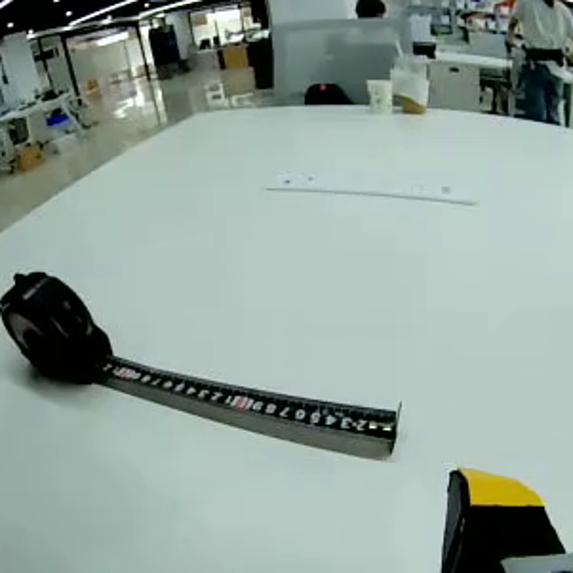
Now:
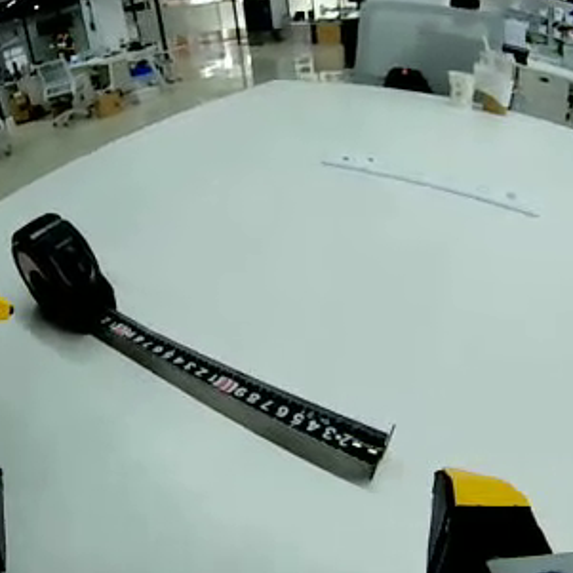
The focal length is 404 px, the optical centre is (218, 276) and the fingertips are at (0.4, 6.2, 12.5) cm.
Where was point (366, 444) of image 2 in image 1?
[381, 424]
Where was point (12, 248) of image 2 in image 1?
[1, 311]
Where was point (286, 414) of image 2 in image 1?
[303, 415]
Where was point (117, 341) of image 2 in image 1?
[122, 385]
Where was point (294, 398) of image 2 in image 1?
[307, 401]
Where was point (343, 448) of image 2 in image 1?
[361, 432]
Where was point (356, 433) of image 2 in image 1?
[369, 417]
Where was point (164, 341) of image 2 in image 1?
[172, 376]
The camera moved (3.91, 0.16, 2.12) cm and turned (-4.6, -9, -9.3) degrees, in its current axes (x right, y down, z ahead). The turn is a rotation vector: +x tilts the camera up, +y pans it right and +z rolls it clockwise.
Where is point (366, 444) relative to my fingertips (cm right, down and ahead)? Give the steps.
Match in image 1: (381, 424)
Lens distortion: noticeable, but triangulation still works here
Without the rotation = (381, 424) rotated by (4.6, 9, 9.3) degrees = (428, 428)
Shift in x = 428 − 366 = 62 px
Pixels from centre = 428 − 218 = 210 px
Depth = (focal length × move right − pixels from centre × move ahead) ÷ shift = (404 × 3.91 − 210 × 2.12) ÷ 62 = (1579.64 − 445.2) ÷ 62 = 1134.44 ÷ 62 = 18.3 cm
Right of the camera ≈ 7.6 cm
Down from the camera ≈ 8.6 cm
From the fingertips = (right, down, depth) − fingertips = (7.6, 8.6, 18.3) − (0.4, 6.2, 12.5) = (7.2, 2.4, 5.8) cm
Between the fingers? no
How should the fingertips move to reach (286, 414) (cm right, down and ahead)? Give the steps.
Match in image 1: (303, 415)
Lens distortion: small
Without the rotation = (303, 415) rotated by (4.6, 9, 9.3) degrees = (347, 402)
Shift in x = 347 − 286 = 61 px
Pixels from centre = 347 − 218 = 129 px
Depth = (focal length × move right − pixels from centre × move ahead) ÷ shift = (404 × 3.91 − 129 × 2.12) ÷ 61 = (1579.64 − 273.48) ÷ 61 = 1306.16 ÷ 61 = 21.4 cm
Right of the camera ≈ 3.8 cm
Down from the camera ≈ 7.7 cm
From the fingertips = (right, down, depth) − fingertips = (3.8, 7.7, 21.4) − (0.4, 6.2, 12.5) = (3.4, 1.5, 8.9) cm
Between the fingers? no
